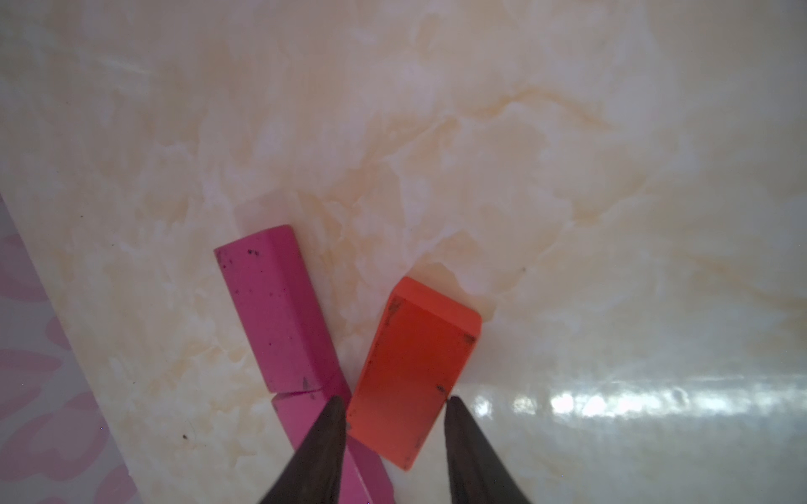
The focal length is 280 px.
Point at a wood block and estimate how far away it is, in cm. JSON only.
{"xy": [427, 334], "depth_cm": 8.7}
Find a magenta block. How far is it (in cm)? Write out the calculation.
Location: (262, 265)
Edges: (251, 234), (306, 390)
Size in the image = √((306 - 251)² + (390 - 234)²) = 165 px
Real size ≈ 6.0 cm
Depth = focal length · real size / size in the image = 280 · 6.0 / 165 = 10.2 cm
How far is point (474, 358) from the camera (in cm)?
9.9
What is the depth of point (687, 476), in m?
0.085
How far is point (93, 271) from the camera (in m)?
0.165
